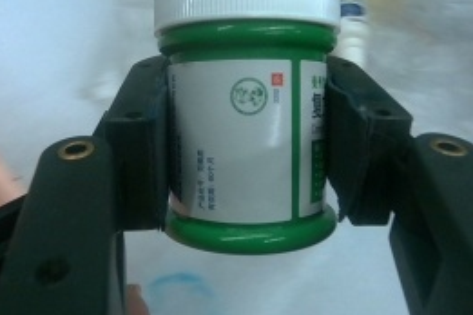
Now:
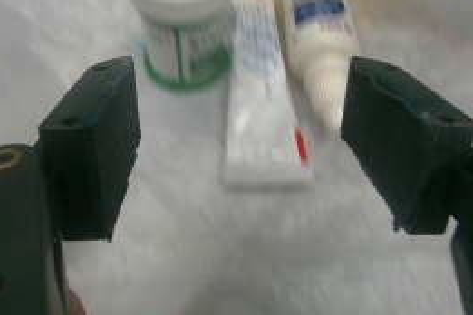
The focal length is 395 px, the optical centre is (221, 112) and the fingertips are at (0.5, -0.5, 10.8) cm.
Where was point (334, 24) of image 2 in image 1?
[357, 21]
